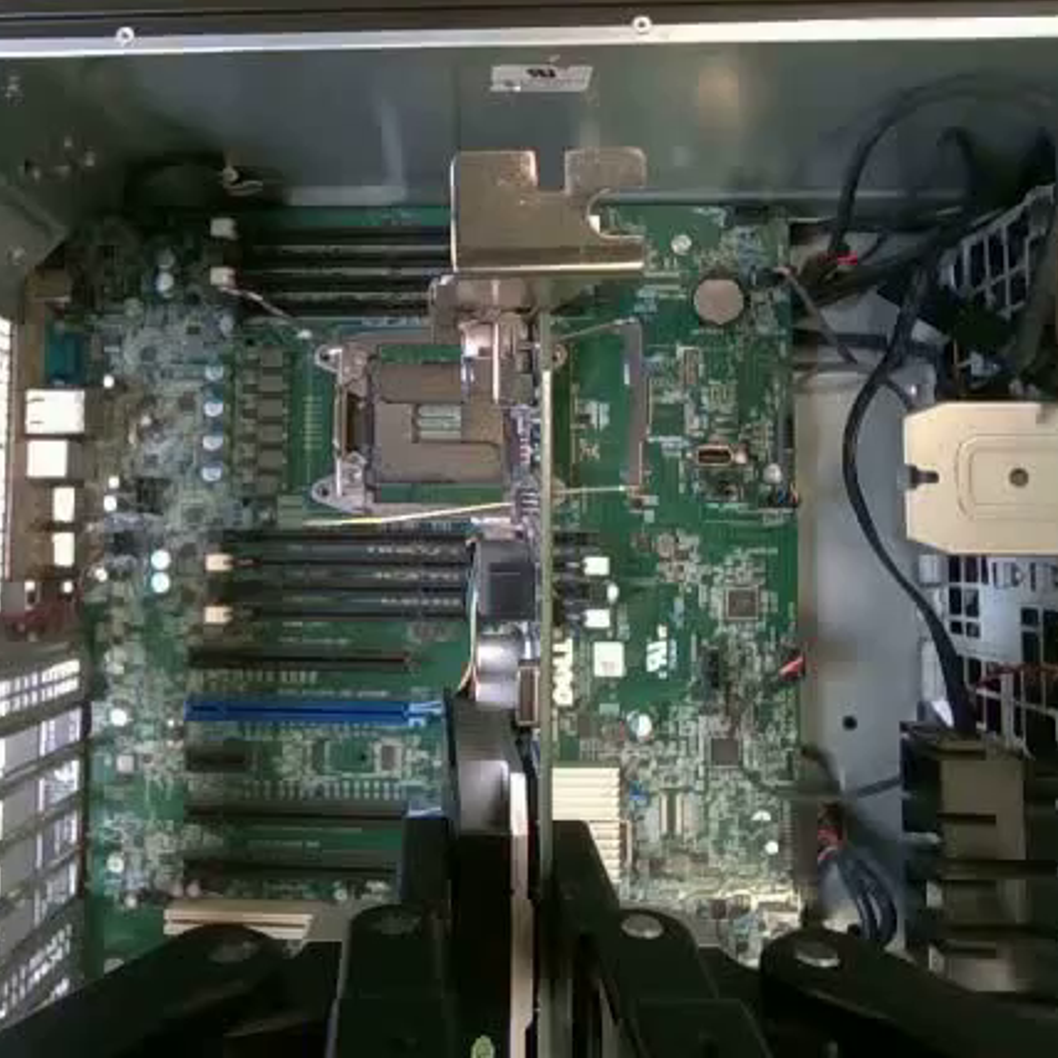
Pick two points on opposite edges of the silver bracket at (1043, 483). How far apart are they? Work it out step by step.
Physical span ≈ 4.6 cm
Opposite edges: (1043, 405), (1043, 553)
Span in pixels = 553 − 405 = 148 px
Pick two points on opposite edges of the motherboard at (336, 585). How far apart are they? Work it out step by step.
Physical span ≈ 28.5 cm
Opposite edges: (81, 588), (794, 580)
Span in pixels = √((794 − 81)² + (588 − 580)²) = 713 px
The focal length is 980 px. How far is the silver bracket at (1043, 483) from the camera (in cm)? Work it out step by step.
Depth = focal length × physical span / span in pixels = 980 × 4.6 / 148 = 30.5 cm
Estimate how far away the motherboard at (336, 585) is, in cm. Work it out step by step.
Depth = focal length × physical span / span in pixels = 980 × 28.5 / 713 = 39.2 cm
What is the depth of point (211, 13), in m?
0.258
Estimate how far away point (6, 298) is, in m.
0.364
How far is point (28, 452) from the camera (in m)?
0.377
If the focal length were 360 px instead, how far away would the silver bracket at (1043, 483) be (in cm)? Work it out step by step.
Depth = focal length × physical span / span in pixels = 360 × 4.6 / 148 = 11.2 cm
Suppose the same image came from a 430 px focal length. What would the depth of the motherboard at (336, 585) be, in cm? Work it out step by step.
Depth = focal length × physical span / span in pixels = 430 × 28.5 / 713 = 17.2 cm
